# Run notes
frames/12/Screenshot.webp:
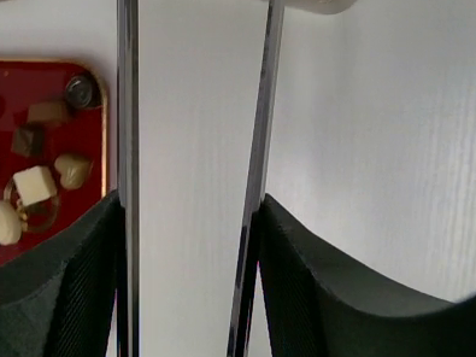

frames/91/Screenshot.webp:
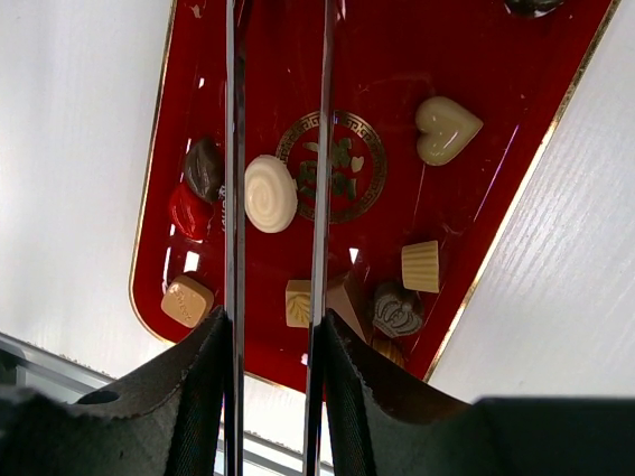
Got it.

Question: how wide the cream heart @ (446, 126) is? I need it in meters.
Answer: 0.026

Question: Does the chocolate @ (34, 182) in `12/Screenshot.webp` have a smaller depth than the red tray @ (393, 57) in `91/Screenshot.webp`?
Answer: no

